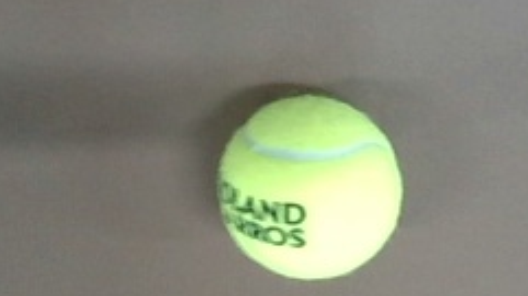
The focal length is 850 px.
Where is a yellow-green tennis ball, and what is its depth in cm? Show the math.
Location: (312, 176)
Edges: (245, 124), (374, 253)
Size in pixels = √((374 - 245)² + (253 - 124)²) = 182 px
Real size ≈ 6.5 cm
Distance = focal length × real size / size in pixels = 850 × 6.5 / 182 = 30.4 cm
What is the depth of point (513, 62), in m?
0.34
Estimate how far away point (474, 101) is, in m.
0.34
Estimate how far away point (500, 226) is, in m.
0.36
